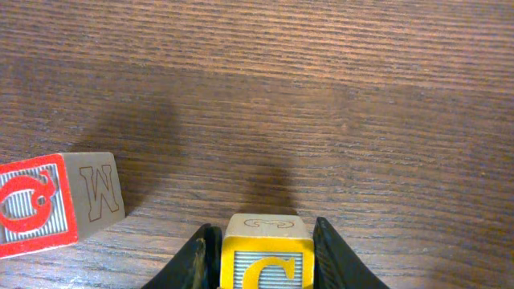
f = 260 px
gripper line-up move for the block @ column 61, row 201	0.065 metres left, 0.017 metres up
